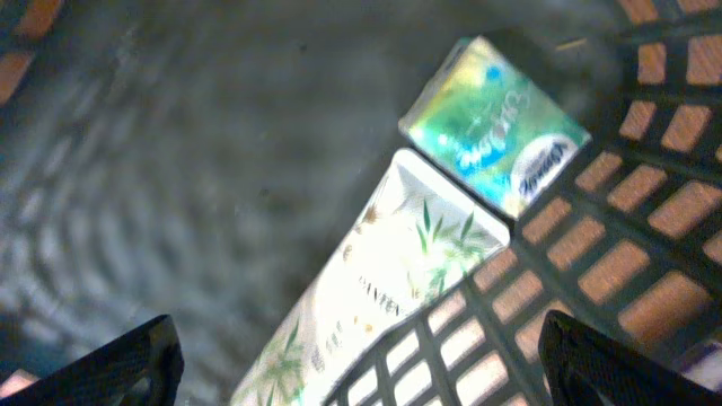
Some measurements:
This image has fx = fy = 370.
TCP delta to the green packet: Right by 2.2 inches, up by 1.3 inches and forward by 3.6 inches
